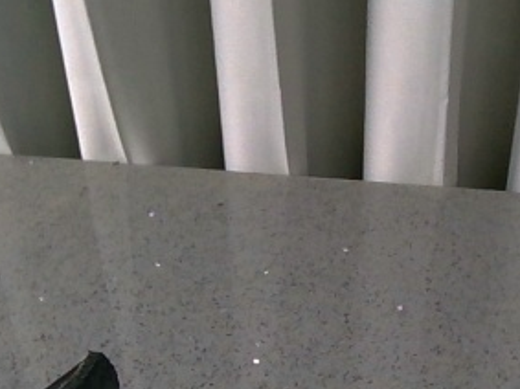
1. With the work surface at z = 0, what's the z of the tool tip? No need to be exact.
9 inches
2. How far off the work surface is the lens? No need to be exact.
12 inches
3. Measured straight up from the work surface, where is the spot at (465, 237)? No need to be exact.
0 inches
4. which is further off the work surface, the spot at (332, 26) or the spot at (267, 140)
The spot at (332, 26)
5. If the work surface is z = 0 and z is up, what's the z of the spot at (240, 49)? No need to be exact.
5 inches
